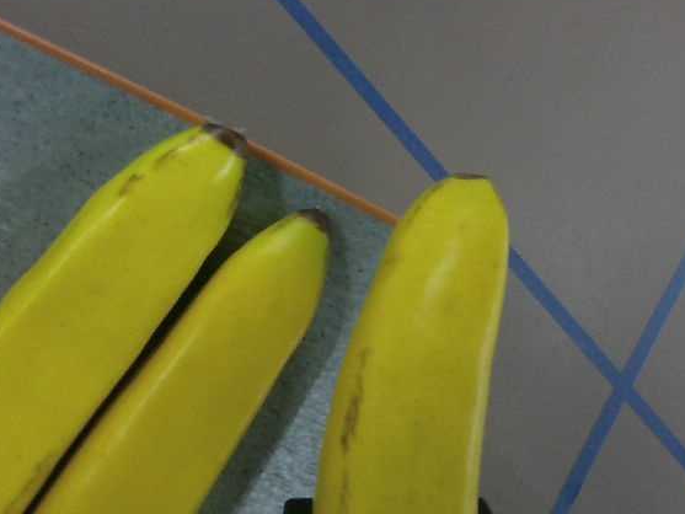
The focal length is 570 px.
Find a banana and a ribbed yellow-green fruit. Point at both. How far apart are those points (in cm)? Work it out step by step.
Banana: at (46, 357), depth ≈ 13.9 cm
Ribbed yellow-green fruit: at (161, 445), depth ≈ 14.8 cm
Gap across the image ≈ 3.6 cm
Depth gap = 14.8 − 13.9 = 0.9 cm
Total distance = √(gap across the image² + depth gap²) = √(3.6² + 0.9²) = 3.7 cm
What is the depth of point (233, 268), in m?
0.169
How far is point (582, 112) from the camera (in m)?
0.347
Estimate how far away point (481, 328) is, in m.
0.152
